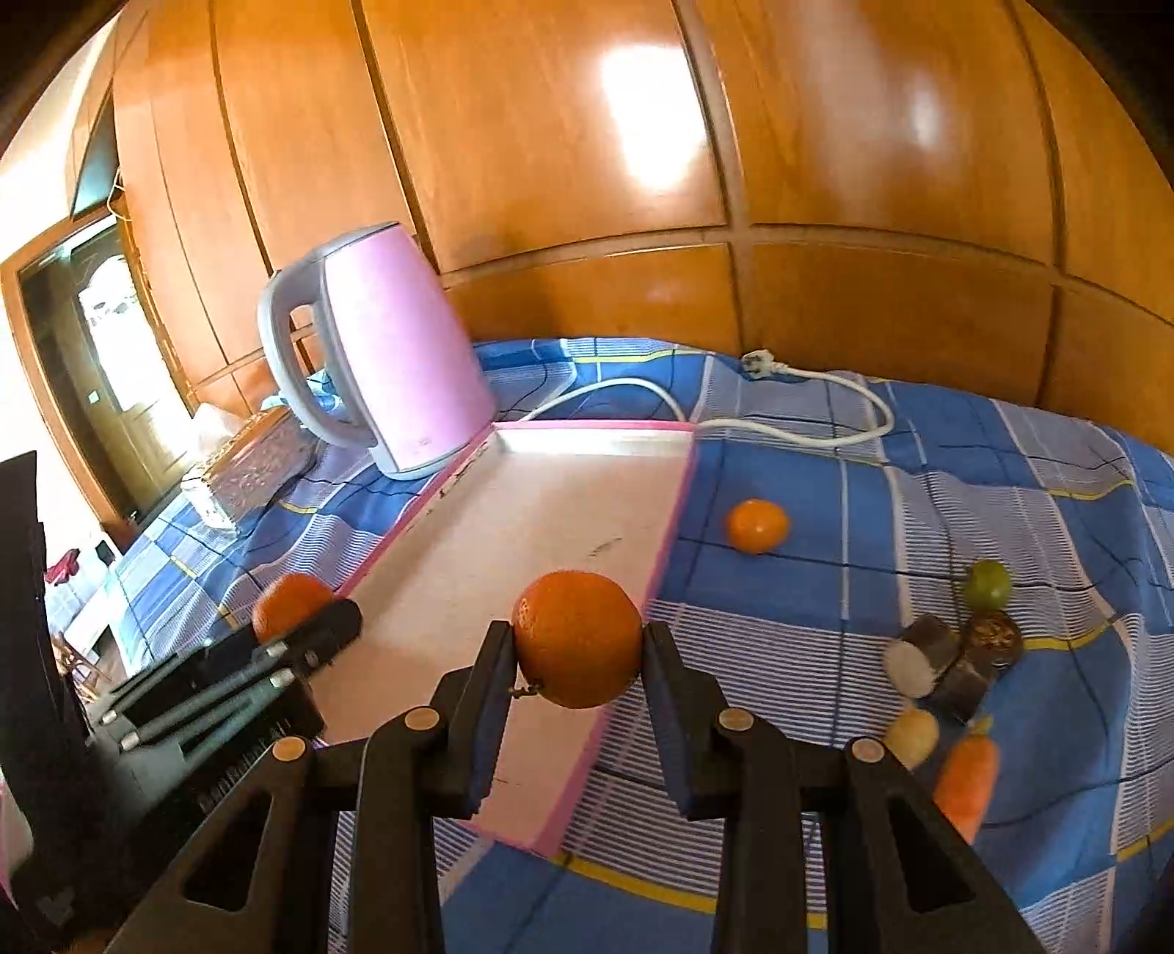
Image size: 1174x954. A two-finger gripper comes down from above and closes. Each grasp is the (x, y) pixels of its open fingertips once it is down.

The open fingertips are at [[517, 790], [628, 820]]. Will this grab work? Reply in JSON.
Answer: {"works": true}

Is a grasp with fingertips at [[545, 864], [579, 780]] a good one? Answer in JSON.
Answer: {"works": false, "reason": "finger_hits_object"}

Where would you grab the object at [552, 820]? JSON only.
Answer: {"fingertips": [[542, 786], [594, 848]]}

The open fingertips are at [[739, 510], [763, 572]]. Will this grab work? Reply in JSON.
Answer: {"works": true}

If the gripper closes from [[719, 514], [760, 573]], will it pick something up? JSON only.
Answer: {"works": true}

